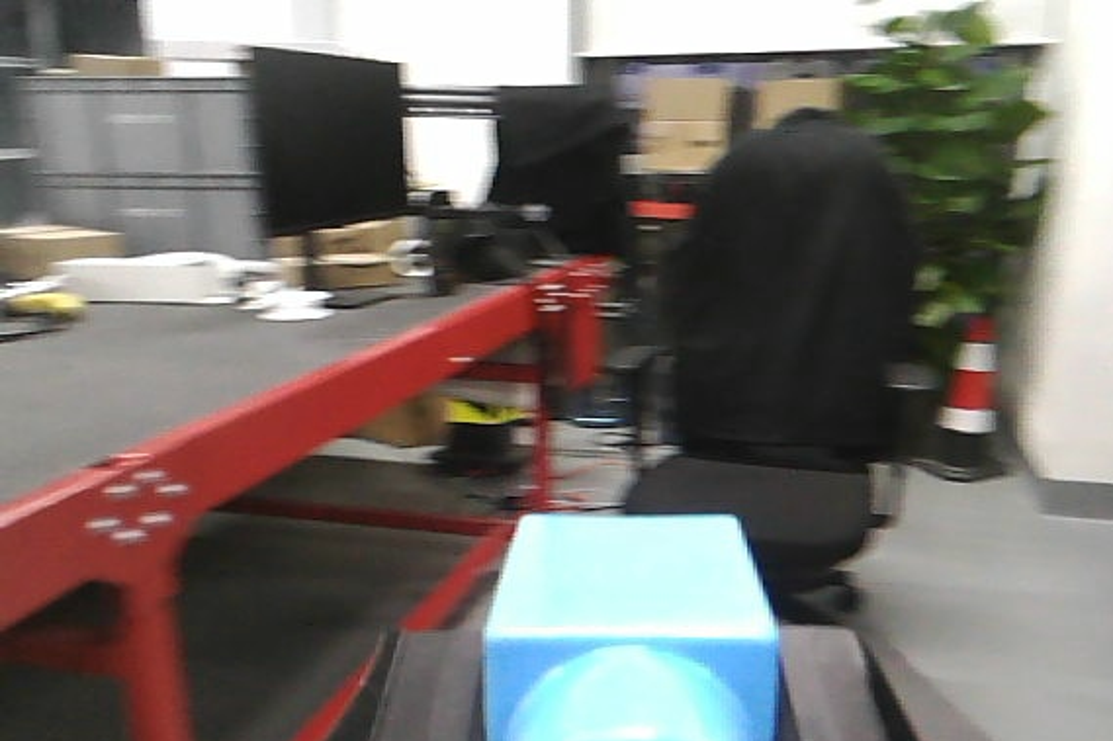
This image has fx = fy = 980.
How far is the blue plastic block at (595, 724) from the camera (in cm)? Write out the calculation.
Actual span ≈ 2.9 cm
Edge pixels: (486, 726), (777, 723)
Apparent span = √((777 − 486)² + (726 − 723)²) = 291 px
Depth = focal length × actual span / apparent span = 980 × 2.9 / 291 = 9.8 cm
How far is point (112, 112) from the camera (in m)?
2.256
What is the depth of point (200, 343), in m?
1.587
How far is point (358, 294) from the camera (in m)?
2.019
